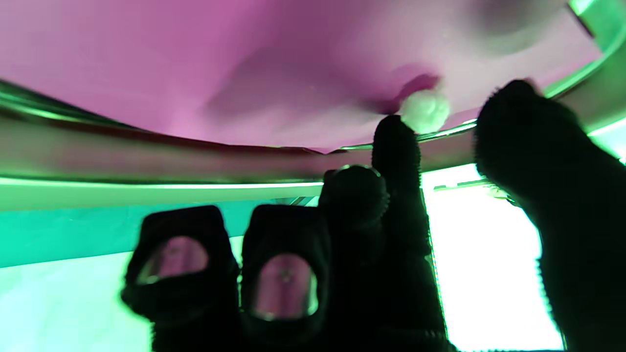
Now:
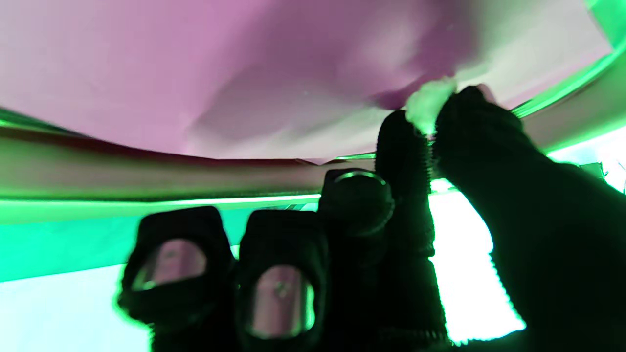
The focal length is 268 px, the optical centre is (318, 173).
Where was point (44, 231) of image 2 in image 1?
[64, 217]
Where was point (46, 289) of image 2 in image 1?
[66, 272]
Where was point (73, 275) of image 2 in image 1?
[91, 259]
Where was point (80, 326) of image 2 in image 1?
[98, 308]
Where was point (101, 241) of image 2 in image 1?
[117, 228]
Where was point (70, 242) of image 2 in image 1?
[88, 228]
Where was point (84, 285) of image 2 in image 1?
[101, 269]
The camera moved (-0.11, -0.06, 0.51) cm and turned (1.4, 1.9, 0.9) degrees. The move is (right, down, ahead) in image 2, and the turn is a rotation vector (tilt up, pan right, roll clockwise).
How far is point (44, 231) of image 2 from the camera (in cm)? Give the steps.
Match in image 1: (64, 217)
Lens distortion: too large to triangulate
Estimated depth: about 33.6 cm
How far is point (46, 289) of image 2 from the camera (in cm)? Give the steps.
Match in image 1: (66, 272)
Lens distortion: too large to triangulate
Estimated depth: about 33.4 cm
